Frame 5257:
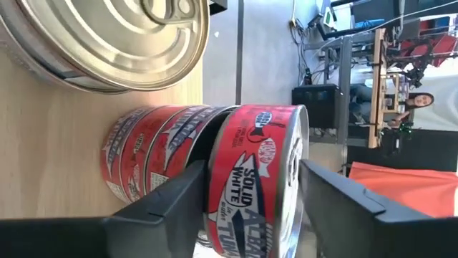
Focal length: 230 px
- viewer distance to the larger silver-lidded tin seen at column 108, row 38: 0.091 m
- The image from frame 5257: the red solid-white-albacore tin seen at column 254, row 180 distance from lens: 0.091 m
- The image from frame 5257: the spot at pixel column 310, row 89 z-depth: 2.439 m
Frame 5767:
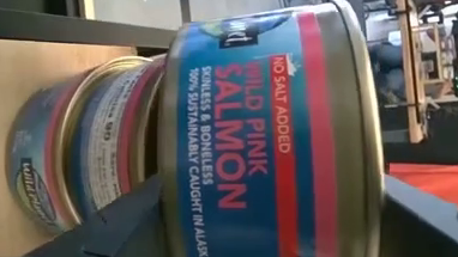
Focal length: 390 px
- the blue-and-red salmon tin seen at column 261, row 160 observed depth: 0.080 m
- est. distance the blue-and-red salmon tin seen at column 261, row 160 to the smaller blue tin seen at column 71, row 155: 0.084 m
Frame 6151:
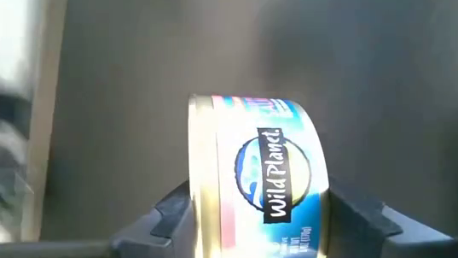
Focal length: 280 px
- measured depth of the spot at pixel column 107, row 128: 0.294 m
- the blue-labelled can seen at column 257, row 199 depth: 0.080 m
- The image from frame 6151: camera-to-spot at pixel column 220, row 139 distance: 0.085 m
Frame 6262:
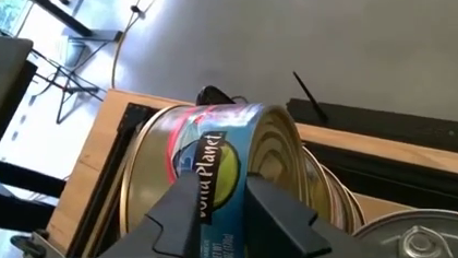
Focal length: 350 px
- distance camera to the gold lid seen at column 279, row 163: 0.125 m
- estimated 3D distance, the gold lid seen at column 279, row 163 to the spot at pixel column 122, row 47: 2.078 m
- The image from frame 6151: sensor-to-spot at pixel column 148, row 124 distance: 0.285 m
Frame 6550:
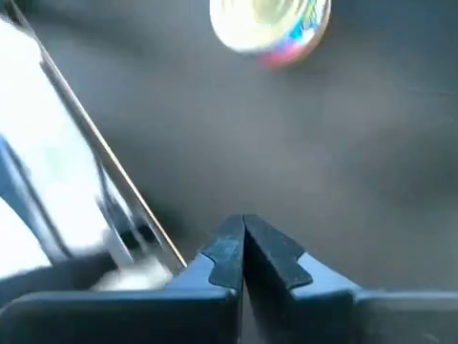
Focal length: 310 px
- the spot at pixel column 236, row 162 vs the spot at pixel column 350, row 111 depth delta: 0.054 m
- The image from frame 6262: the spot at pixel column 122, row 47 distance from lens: 2.036 m
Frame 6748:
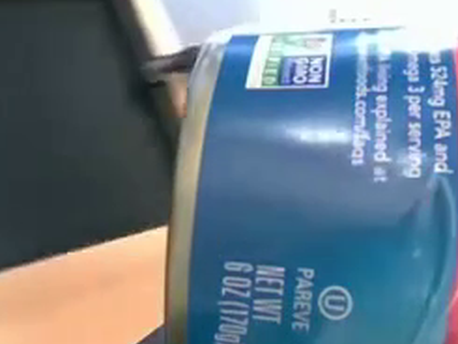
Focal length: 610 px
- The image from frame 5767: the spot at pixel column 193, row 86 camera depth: 0.086 m
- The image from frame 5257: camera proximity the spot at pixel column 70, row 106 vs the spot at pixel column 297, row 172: The spot at pixel column 297, row 172
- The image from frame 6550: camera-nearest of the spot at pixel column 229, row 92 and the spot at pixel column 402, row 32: The spot at pixel column 402, row 32
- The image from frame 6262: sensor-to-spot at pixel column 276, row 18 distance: 1.589 m
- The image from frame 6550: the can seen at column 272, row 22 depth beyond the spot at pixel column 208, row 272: 0.158 m
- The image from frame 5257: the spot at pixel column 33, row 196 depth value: 0.147 m
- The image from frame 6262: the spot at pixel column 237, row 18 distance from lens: 1.693 m
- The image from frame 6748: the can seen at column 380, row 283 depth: 0.062 m
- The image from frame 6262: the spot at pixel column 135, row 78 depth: 1.897 m
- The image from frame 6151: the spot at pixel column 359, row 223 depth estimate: 0.067 m
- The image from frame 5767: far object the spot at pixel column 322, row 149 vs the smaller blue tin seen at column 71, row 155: The smaller blue tin seen at column 71, row 155
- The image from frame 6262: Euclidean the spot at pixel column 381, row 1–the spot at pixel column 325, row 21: 0.209 m
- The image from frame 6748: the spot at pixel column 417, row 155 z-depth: 0.066 m
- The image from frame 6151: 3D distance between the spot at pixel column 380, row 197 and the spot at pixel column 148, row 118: 0.231 m
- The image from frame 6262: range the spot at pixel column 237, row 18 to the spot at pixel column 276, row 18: 0.202 m
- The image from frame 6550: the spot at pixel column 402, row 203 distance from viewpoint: 0.238 m
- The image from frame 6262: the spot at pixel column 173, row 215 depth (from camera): 0.075 m
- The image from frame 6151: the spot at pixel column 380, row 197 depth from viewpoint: 0.233 m
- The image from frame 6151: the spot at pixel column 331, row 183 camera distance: 0.090 m
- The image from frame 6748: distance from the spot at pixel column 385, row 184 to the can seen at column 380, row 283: 0.011 m
